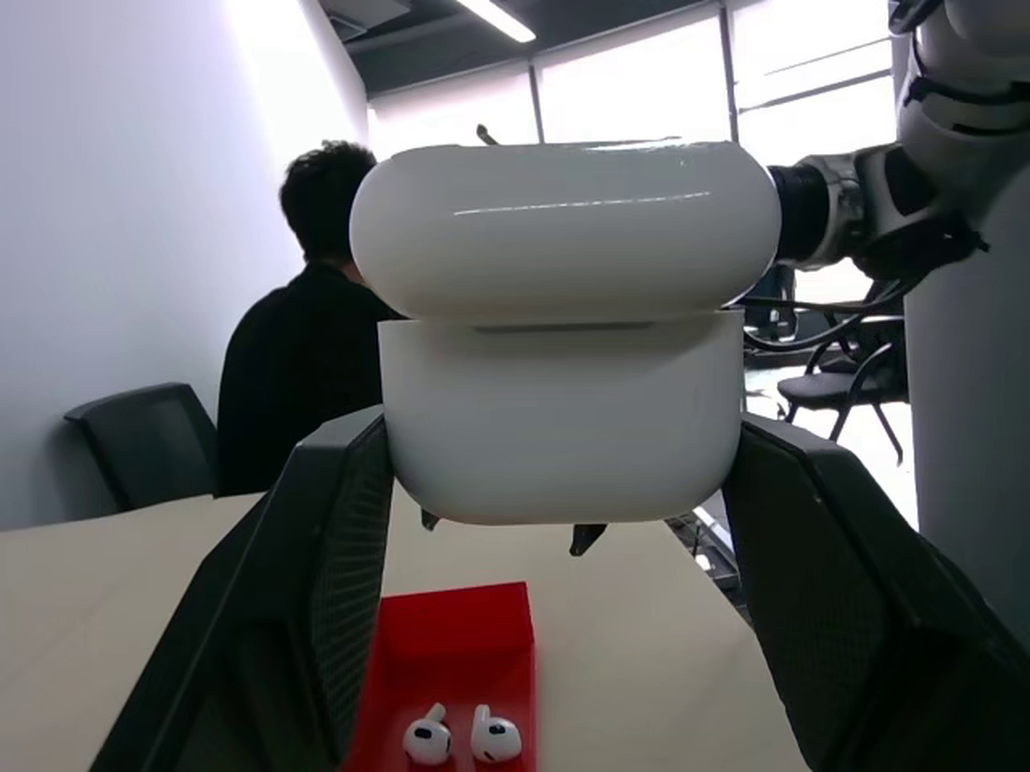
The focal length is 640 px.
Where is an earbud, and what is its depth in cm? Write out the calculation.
Location: (427, 739)
Edges: (404, 734), (449, 734)
Apparent span = 449 − 404 = 45 px
Real span ≈ 2.0 cm
Distance = focal length × real span ÷ apparent span = 640 × 2.0 ÷ 45 = 28.4 cm
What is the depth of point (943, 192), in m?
0.33
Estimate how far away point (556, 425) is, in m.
0.09
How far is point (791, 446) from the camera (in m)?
0.08
